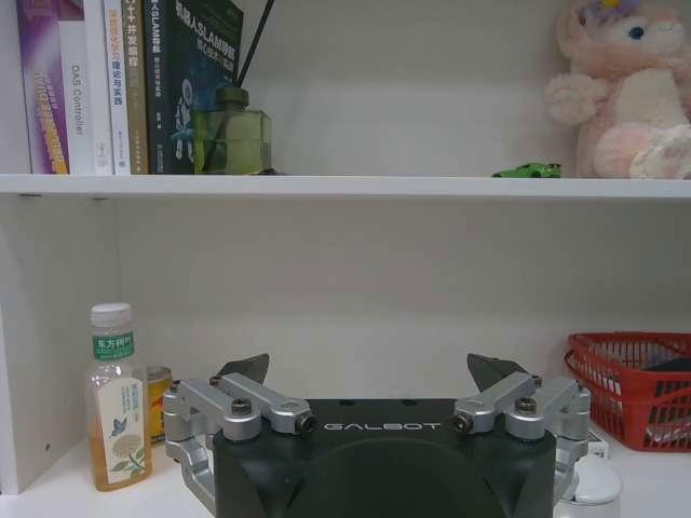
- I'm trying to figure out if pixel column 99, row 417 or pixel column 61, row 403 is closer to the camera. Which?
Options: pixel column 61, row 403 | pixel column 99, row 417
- pixel column 99, row 417
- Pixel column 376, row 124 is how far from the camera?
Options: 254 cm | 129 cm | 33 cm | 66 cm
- 66 cm
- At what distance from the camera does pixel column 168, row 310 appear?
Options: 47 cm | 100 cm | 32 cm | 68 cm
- 68 cm
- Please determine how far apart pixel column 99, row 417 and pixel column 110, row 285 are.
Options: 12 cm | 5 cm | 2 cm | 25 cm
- 25 cm
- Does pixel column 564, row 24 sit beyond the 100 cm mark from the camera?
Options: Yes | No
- No
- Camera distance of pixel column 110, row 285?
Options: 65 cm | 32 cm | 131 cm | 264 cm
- 65 cm
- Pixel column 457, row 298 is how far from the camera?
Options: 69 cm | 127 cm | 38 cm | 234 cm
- 69 cm
